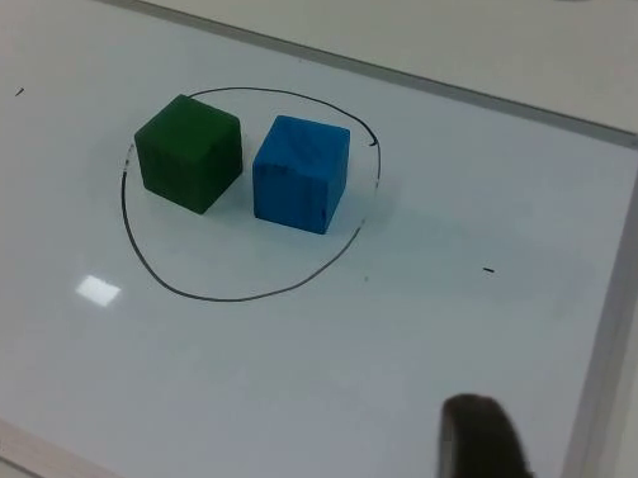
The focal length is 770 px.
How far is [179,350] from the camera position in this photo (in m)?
0.441

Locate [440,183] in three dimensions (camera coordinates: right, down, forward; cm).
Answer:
(8.4, -3.9, 54.1)

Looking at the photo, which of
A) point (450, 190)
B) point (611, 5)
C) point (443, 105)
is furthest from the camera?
point (611, 5)

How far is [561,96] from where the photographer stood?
0.616 metres

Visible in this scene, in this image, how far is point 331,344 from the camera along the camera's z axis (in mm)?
448

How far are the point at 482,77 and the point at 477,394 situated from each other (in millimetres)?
297

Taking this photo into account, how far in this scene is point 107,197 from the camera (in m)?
0.521

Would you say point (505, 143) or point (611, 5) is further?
point (611, 5)

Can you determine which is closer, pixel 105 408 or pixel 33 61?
pixel 105 408

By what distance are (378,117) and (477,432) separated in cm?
49.4

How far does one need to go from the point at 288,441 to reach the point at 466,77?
351 mm

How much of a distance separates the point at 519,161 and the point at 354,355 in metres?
0.207

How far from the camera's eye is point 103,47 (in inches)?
25.03

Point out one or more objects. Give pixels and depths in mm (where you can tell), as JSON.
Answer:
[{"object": "ring", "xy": [216, 292]}, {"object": "green cube", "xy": [189, 154], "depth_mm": 478}]

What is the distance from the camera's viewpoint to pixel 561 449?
0.411m

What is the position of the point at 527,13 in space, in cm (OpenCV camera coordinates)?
(18.2, -19.9, 69.4)

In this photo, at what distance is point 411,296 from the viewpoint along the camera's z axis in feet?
1.554

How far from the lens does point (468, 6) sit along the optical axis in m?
0.699
